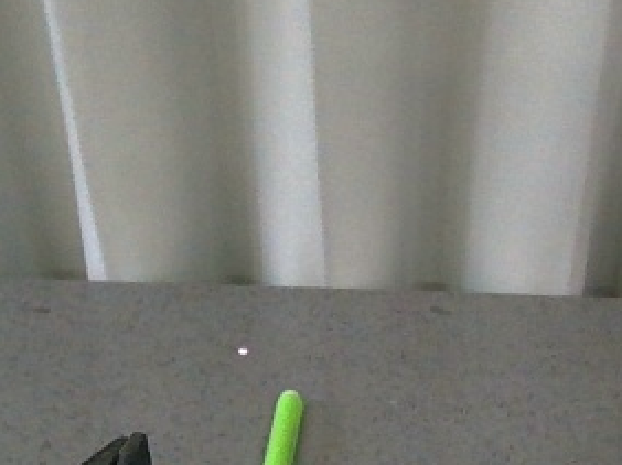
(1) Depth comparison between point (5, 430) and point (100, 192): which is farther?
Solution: point (100, 192)
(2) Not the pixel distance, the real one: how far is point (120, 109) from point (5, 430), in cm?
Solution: roughly 21.6 cm
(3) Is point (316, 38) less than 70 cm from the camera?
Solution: yes
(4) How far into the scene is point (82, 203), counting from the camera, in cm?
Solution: roughly 63.4 cm
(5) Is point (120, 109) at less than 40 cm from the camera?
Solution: no
